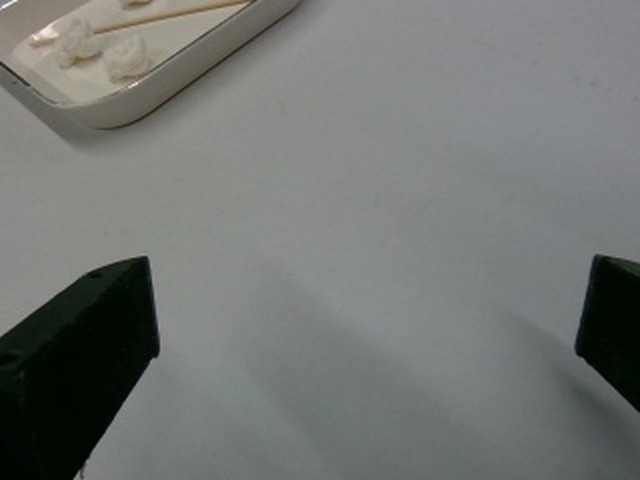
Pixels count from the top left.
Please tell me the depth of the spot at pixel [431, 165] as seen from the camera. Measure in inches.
5.8 inches or so.

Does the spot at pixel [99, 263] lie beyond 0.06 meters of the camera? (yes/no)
Yes

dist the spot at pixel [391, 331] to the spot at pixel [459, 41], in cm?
Around 13.7 centimeters, point to point.

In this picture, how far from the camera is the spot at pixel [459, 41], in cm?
About 18.6 centimeters.

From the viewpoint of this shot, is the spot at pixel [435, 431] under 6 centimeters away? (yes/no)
No

